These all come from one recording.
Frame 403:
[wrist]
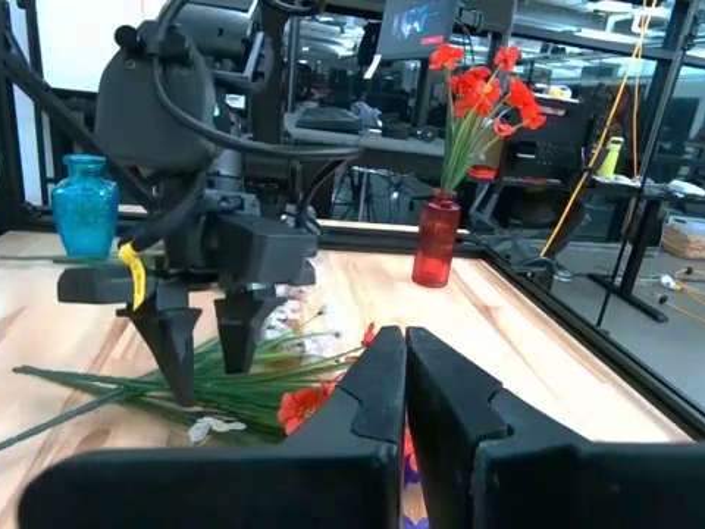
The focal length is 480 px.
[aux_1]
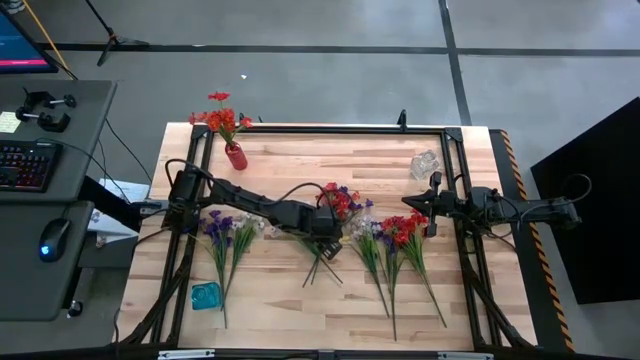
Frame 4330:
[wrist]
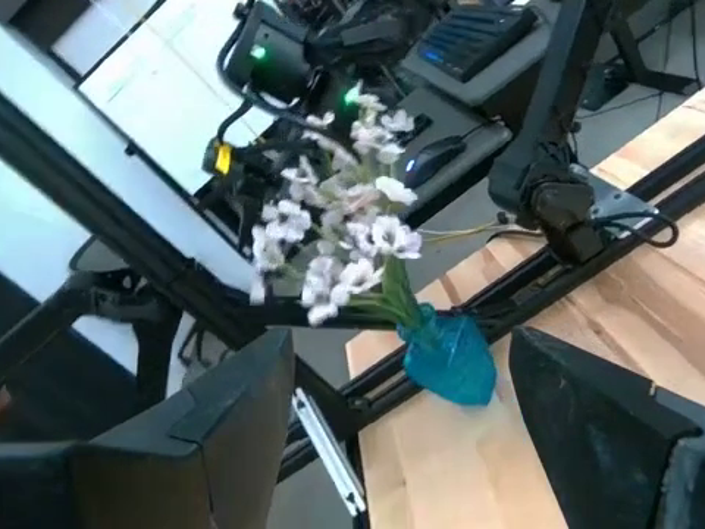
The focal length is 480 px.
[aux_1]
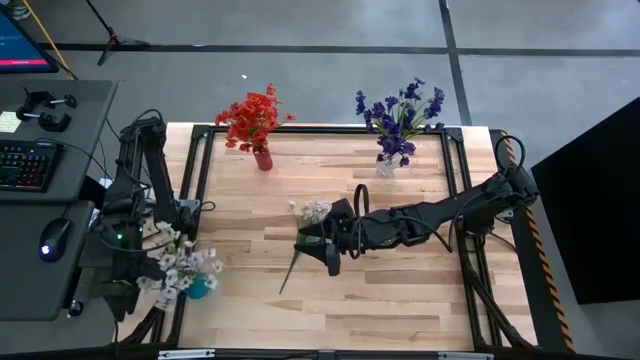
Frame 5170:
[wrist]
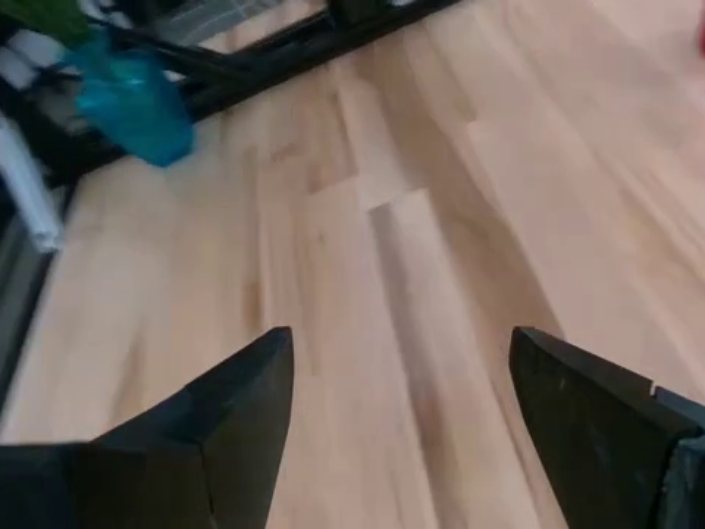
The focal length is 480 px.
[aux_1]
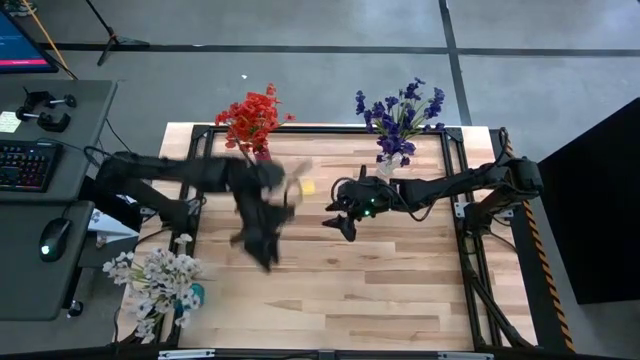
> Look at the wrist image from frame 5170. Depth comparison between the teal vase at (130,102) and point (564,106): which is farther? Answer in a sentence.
Of the teal vase at (130,102) and point (564,106), the one farther from the camera is the teal vase at (130,102).
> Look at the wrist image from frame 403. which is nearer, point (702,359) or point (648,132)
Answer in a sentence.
Between point (702,359) and point (648,132), the lens is nearest to point (702,359).
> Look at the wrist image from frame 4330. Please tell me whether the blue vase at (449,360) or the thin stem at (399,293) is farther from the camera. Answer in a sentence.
Of the blue vase at (449,360) and the thin stem at (399,293), the one with the larger depth is the blue vase.
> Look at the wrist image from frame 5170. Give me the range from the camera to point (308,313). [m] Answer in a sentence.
Point (308,313) sits 0.32 meters from the camera.
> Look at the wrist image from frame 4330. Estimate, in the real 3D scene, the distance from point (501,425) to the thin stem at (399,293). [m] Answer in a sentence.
Measured in 3D, the distance from point (501,425) to the thin stem at (399,293) is 0.20 meters.
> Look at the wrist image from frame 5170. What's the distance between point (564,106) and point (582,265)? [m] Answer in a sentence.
In the real scene, point (564,106) and point (582,265) are separated by 0.14 meters, point to point.
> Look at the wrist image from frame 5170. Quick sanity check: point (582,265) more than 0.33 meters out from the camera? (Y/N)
N
